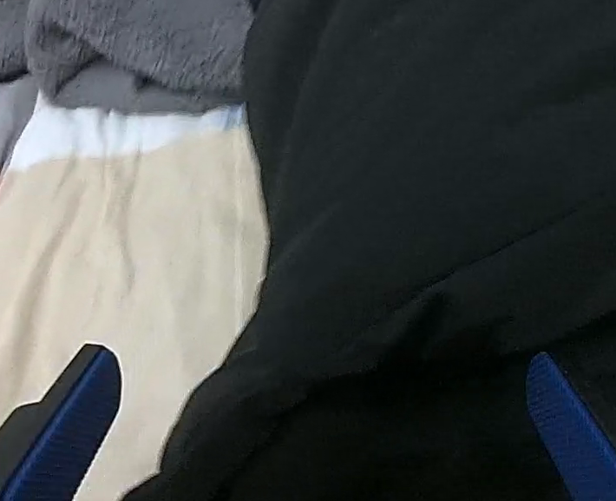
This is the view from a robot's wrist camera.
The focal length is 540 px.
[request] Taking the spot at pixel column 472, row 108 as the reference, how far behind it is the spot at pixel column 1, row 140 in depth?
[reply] 0.237 metres.
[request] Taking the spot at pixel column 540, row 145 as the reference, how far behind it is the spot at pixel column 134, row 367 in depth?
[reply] 0.121 metres.
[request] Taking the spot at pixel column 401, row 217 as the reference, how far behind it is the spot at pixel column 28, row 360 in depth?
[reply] 0.119 metres.
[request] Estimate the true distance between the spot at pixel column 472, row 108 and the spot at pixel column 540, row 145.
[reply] 0.018 metres.
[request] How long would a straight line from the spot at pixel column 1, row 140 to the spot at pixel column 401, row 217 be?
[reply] 0.352 metres.
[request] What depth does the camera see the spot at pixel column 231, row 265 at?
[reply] 0.253 metres.
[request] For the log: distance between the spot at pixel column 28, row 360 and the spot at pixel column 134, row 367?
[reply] 0.063 metres.
